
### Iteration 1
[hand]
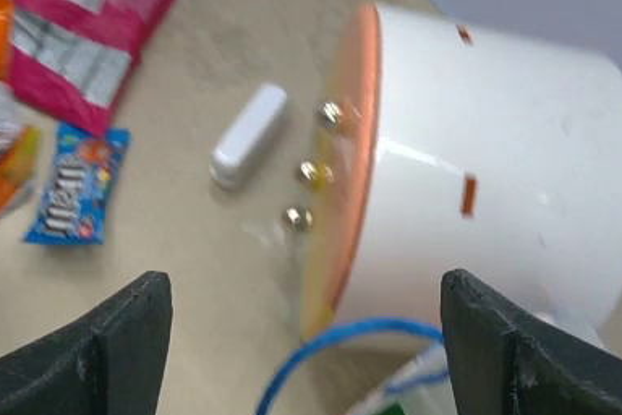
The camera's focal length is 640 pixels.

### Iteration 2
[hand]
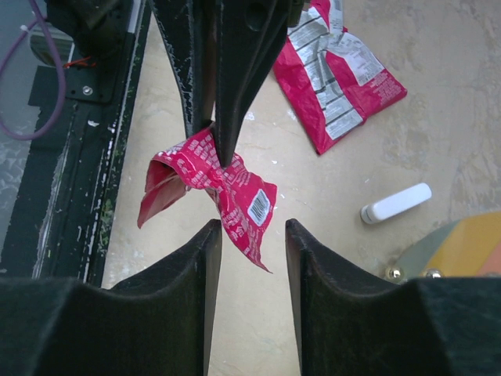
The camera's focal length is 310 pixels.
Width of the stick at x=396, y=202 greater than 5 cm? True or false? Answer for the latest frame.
false
